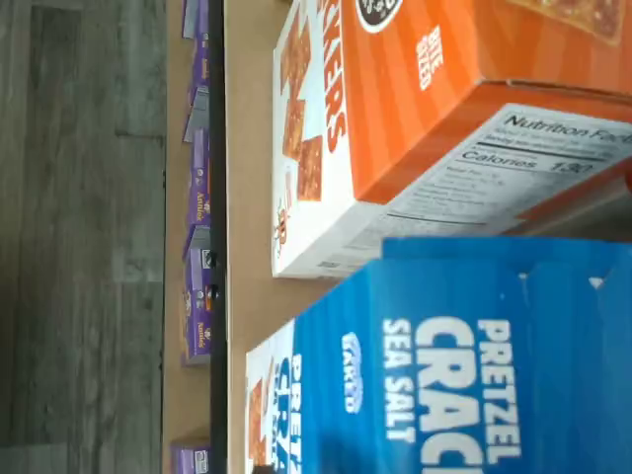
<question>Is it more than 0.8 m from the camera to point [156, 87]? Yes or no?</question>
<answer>yes</answer>
